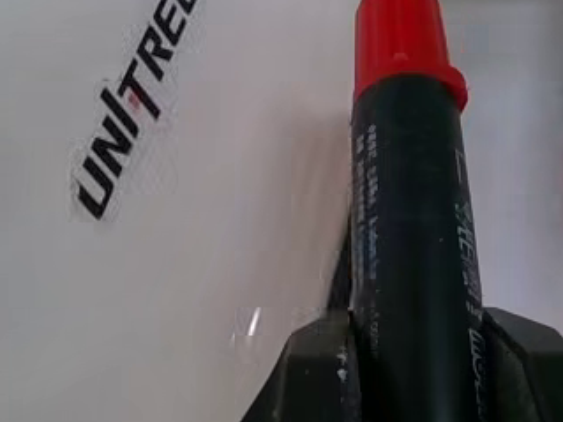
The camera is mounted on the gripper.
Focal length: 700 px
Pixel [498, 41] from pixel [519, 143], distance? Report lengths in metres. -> That's roughly 0.034 m.
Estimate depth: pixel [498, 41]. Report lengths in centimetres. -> Somewhere near 18.3 cm.
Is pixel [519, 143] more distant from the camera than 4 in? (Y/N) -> Y
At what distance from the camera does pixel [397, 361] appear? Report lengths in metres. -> Roughly 0.083 m from the viewpoint.
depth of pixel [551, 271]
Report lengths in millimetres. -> Roughly 144 mm.
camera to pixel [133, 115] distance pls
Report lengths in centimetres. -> Depth: 11.7 cm.
